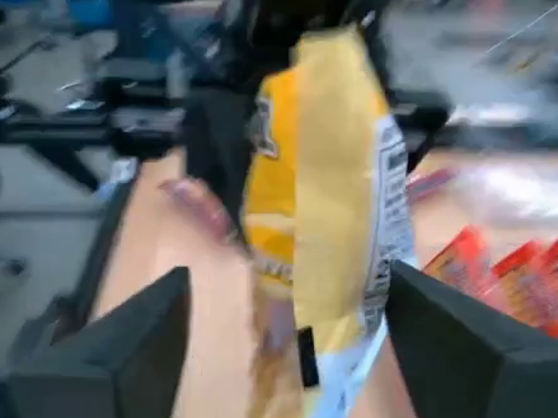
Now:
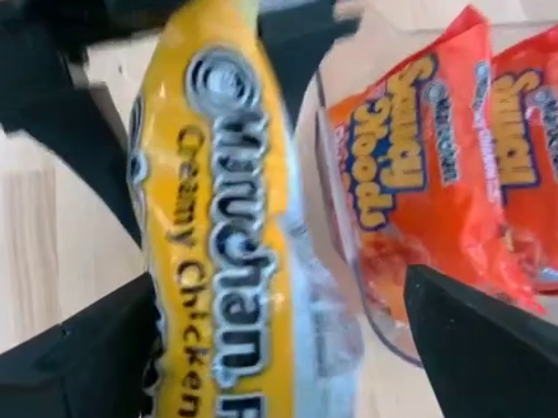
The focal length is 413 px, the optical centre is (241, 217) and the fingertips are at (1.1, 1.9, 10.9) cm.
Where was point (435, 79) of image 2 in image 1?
[456, 259]
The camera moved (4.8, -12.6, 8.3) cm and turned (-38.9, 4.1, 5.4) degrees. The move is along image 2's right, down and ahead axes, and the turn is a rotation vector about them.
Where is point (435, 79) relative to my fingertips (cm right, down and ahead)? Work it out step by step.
Same point in image 1: (456, 259)
Lens distortion: small
Without the rotation = (456, 259) rotated by (38.9, -4.1, -5.4) degrees = (446, -73)
Parallax in y = -73 − 79 = -152 px
Pixels from centre = -73 − 217 = -290 px
Depth = (focal length × move down − pixels from centre × move ahead) / parallax = (413 × (-12.6) − (-290) × 8.3) / (-152) = (-5203.8 − (-2407)) / (-152) = -2796.8 / (-152) = 18.4 cm
Right of the camera = (x − centre x) × depth / focal length = (435 − 241) × 18.4 / 413 = 8.6 cm
Down from the camera = (y − centre y) × depth / focal length = (79 − 217) × 18.4 / 413 = -6.1 cm
Offset = (right, down, depth) − fingertips = (8.6, -6.1, 18.4) − (1.1, 1.9, 10.9) = (7.5, -8.0, 7.5) cm
If I closed now, would that point be between the fingertips? no
